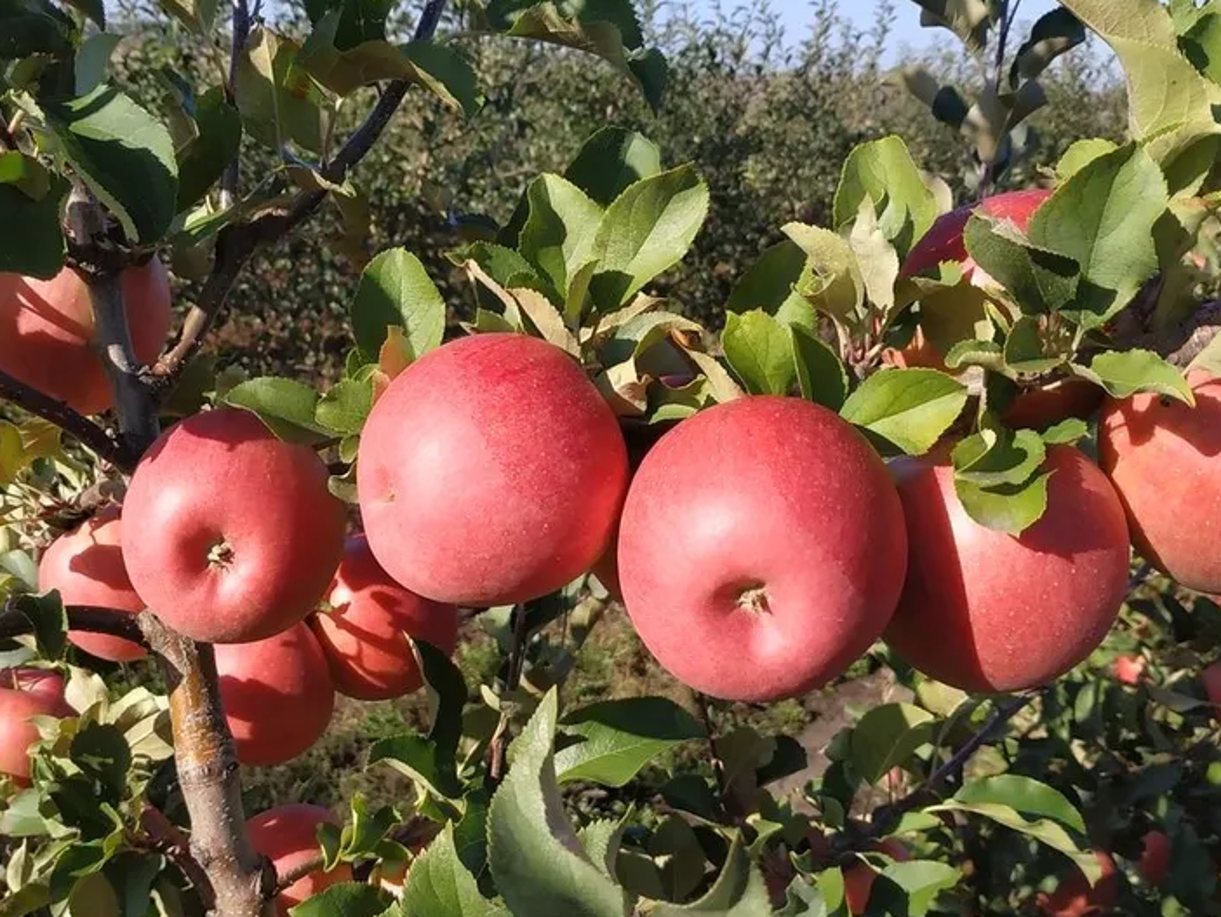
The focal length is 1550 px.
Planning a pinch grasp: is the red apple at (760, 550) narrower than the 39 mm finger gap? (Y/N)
N.

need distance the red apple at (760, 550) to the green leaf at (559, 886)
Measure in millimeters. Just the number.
101

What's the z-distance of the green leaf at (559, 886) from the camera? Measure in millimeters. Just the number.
375

